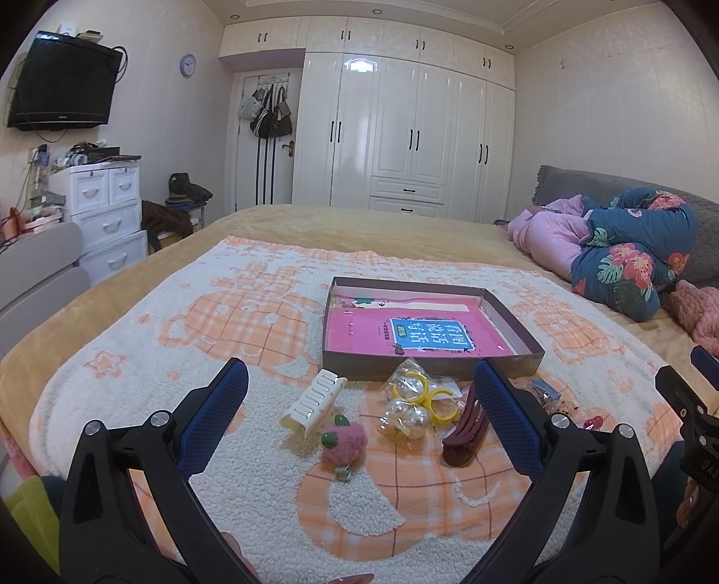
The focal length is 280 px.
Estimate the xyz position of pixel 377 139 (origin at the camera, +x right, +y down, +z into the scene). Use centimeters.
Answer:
(18.1, -146.6, 248.8)

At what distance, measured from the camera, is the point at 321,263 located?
0.661m

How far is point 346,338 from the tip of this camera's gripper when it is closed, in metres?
0.258

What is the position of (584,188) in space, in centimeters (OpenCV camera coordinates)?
(156.3, -67.4, 135.6)

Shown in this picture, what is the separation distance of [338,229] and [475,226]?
1.069 metres

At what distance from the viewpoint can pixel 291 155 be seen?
293.5 cm

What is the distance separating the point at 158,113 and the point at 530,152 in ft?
11.259

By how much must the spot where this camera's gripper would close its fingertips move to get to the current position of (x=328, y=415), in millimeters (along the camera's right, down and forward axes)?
(-27, 78, 91)

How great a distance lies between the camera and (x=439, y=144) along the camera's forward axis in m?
2.508

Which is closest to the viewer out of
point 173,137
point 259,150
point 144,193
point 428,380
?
point 428,380

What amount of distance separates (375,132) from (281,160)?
118.7cm

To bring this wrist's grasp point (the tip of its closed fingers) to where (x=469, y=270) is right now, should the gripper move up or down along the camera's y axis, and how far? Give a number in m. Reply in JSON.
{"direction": "up", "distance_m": 0.078}

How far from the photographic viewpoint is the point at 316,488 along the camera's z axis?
0.169 metres

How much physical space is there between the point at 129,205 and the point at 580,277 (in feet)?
6.689

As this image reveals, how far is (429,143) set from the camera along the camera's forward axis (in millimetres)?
2506

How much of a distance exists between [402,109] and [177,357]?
2.877m

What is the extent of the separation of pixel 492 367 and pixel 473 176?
304.3 cm

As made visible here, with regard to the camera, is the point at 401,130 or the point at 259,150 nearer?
the point at 401,130

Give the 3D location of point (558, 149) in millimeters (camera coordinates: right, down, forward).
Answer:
(1783, -1219, 1776)

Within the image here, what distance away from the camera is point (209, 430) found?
69 millimetres

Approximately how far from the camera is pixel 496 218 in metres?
2.795

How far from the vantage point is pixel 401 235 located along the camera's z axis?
43.14 inches

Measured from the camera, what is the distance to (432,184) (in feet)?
8.757

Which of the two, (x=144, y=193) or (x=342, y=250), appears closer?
(x=342, y=250)

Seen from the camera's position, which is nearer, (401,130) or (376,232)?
(376,232)

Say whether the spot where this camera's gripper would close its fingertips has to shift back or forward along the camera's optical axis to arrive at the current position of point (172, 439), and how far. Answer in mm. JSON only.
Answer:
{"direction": "back", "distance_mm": 75}

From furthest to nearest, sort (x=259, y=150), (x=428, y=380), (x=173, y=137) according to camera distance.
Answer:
(x=259, y=150) → (x=173, y=137) → (x=428, y=380)
